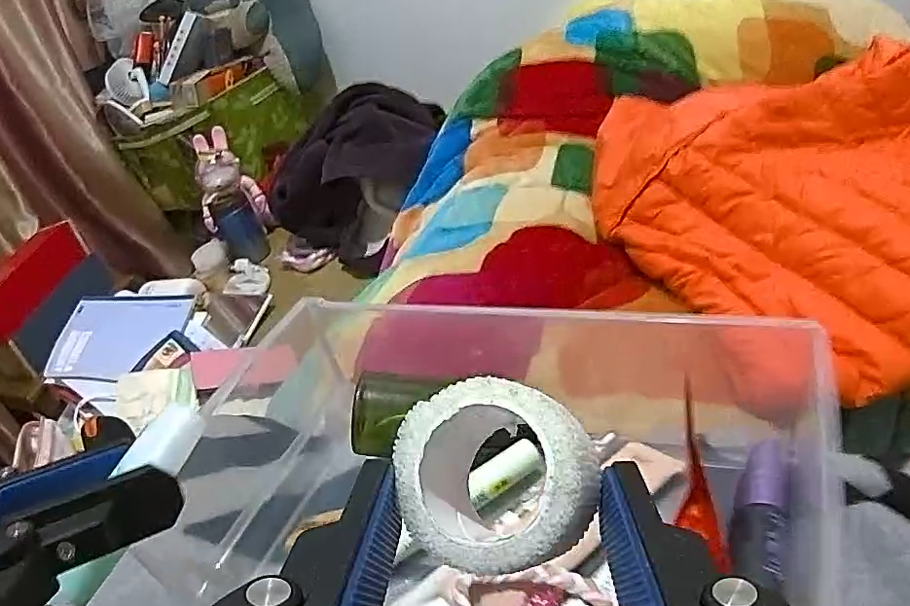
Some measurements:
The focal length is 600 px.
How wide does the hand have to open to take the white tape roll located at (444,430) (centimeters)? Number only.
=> 3.9
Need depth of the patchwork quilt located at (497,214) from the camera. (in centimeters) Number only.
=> 65.4
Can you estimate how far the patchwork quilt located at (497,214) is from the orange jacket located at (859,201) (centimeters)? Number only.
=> 37.9
